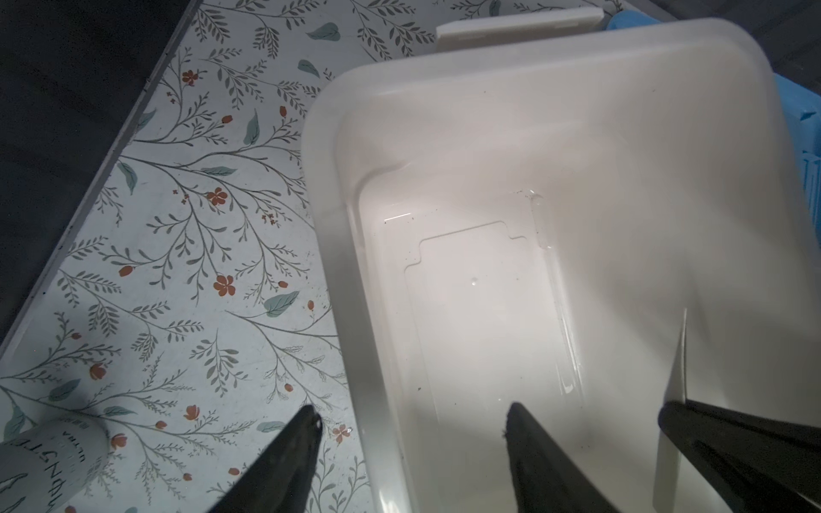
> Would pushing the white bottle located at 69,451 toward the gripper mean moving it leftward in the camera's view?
no
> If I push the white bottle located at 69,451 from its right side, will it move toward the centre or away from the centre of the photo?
away from the centre
